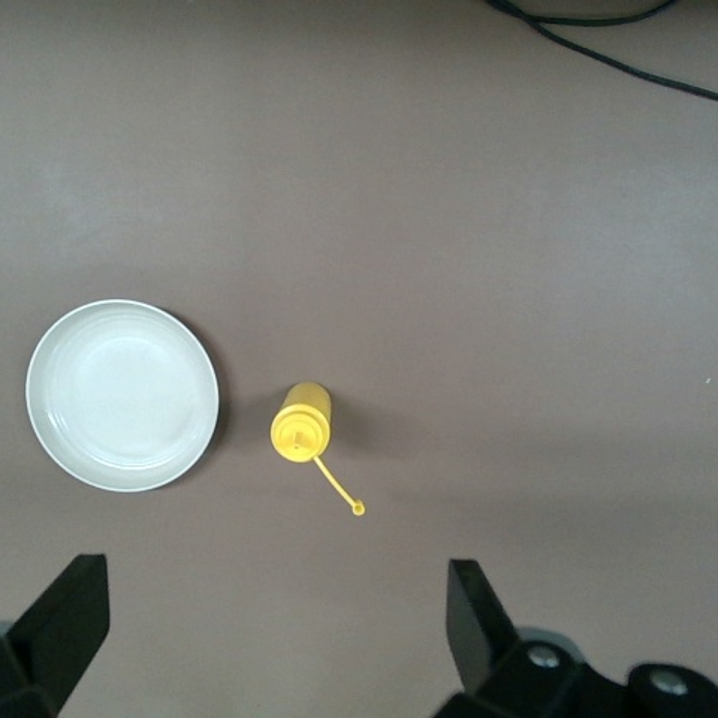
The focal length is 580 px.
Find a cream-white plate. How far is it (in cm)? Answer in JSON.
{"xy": [123, 397], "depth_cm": 60.4}
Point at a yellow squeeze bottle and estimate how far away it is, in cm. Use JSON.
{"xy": [302, 422], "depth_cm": 44.9}
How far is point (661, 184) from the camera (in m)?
0.566
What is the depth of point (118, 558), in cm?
63.2
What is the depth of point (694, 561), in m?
0.611
